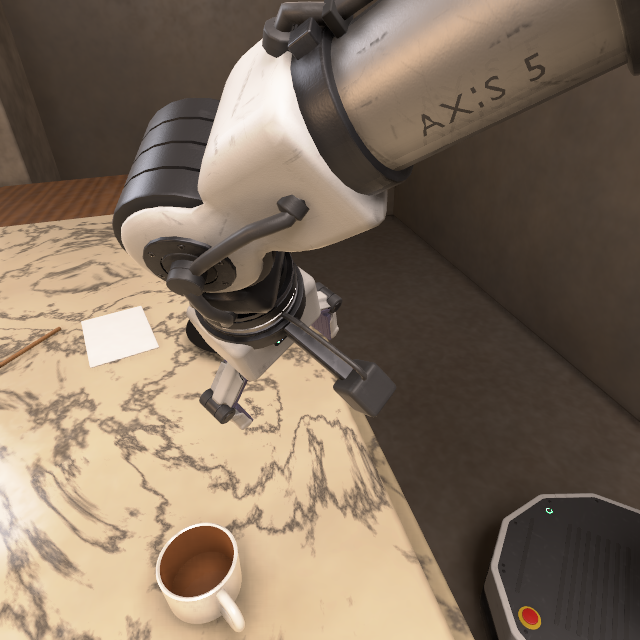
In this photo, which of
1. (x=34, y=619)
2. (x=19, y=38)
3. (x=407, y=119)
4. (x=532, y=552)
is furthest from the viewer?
(x=19, y=38)

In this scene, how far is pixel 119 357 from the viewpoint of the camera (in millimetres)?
888

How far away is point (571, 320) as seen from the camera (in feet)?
6.857

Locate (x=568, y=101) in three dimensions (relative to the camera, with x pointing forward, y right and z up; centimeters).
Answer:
(190.0, 103.5, 91.0)

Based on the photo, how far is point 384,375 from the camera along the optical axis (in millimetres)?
259

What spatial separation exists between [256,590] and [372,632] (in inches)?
5.25

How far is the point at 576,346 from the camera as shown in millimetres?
2087

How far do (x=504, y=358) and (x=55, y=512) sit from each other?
2.035 metres

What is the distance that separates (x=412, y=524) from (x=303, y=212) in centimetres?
59.4

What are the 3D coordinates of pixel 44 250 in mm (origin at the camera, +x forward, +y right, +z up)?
(1359, -820, 207)

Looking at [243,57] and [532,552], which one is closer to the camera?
[243,57]

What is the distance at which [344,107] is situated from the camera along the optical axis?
138 mm

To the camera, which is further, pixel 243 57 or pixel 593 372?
pixel 593 372

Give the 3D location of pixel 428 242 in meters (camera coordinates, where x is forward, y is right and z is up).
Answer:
(3.353, 0.797, 0.569)

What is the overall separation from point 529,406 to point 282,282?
6.386 ft

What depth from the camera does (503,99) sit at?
0.410 feet

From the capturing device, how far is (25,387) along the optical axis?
0.826 m

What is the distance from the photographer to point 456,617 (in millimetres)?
537

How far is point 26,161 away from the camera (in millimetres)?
2112

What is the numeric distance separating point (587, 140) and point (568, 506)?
142.6cm

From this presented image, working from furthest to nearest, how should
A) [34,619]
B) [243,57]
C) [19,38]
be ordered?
[19,38] → [34,619] → [243,57]

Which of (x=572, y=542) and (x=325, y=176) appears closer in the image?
(x=325, y=176)

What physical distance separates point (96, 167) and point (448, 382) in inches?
107.43
